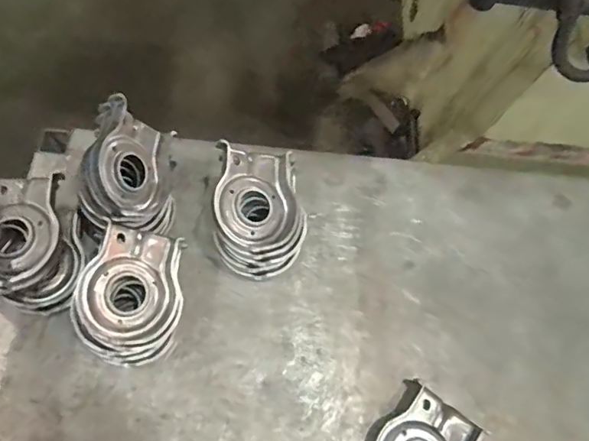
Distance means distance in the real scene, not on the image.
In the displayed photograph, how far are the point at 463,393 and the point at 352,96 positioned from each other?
97.9 centimetres

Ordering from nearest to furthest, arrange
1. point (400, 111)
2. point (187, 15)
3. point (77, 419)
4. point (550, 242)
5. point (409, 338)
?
point (77, 419), point (409, 338), point (550, 242), point (400, 111), point (187, 15)

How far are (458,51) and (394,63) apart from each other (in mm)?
251

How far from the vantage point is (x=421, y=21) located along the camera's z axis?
1.42 meters

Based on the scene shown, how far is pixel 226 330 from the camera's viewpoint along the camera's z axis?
58.4 centimetres

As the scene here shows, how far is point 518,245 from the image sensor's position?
0.68 m

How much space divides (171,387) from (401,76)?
108.0 cm

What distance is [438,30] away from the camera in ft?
4.06

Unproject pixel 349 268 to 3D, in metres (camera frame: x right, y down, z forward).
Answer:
(0.069, 0.061, 0.627)

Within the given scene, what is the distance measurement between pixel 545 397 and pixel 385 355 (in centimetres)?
20.0

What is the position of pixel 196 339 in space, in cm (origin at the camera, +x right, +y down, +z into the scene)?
(-12.0, 14.3, 57.4)

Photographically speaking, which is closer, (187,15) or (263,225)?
(263,225)

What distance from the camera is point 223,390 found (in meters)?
0.56

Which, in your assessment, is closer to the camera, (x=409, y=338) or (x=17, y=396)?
(x=17, y=396)

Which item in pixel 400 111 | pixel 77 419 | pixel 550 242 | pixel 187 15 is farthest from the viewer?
pixel 187 15

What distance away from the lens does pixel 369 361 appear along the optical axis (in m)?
0.59

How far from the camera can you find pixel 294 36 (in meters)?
1.76

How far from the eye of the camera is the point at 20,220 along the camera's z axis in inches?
19.30

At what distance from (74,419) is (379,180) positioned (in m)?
0.48

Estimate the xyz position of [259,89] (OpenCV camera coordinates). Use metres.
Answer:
(-0.121, -0.443, 1.597)

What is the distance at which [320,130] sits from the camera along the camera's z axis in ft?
4.74

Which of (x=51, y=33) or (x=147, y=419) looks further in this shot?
(x=51, y=33)

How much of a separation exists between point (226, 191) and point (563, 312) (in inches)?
17.77
